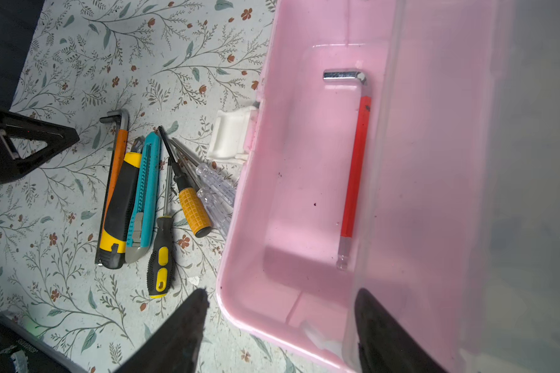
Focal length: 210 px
Operator: When the gripper slides sideways to push the frosted lid, which side of the gripper trails, right or left, from the camera's view?
Robot: left
Operator: Would turning the camera right reduce the error in centring the pink tool kit box at column 396, row 247?
Robot: yes
Operator: Suppose a sheet of paper hides the photo's right half. Would most of the frosted lid be hidden?
Robot: yes
